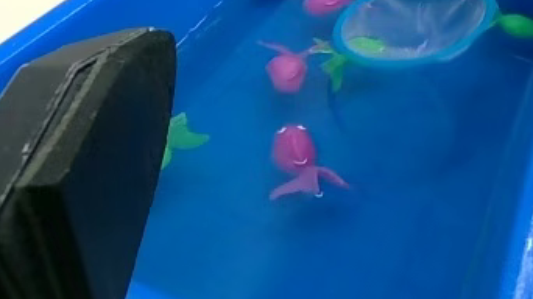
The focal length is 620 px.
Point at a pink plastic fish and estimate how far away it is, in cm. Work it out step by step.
Location: (295, 153)
Opposite edges: (304, 128), (309, 194)
Size in the image = sqrt((309 - 304)^2 + (194 - 128)^2) = 66 px
Physical size ≈ 2.8 cm
Distance = focal length * physical size / size in the image = 620 * 2.8 / 66 = 26.3 cm
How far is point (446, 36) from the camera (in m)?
0.306
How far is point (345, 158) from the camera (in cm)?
26.5
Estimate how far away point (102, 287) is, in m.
0.067
